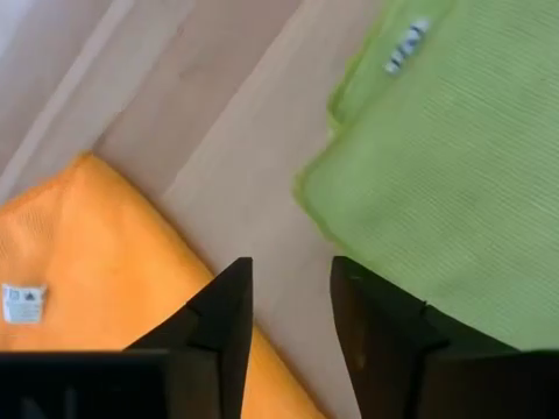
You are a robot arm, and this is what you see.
Of the green towel and the small white tag, which one is farther from the camera?
Answer: small white tag
Based on this photo, what's the distance between the green towel located at (459, 186) and the small white tag located at (22, 297), in mm? Number only.
Answer: 220
Do you know how wide the small white tag is, in mm? Number only.
Answer: 21
